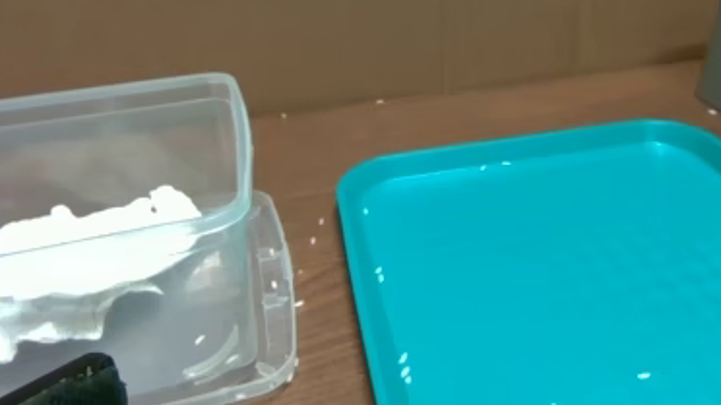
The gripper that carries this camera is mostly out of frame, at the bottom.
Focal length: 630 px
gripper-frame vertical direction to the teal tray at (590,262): down
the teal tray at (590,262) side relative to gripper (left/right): right
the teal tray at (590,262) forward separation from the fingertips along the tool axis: 25.5 centimeters
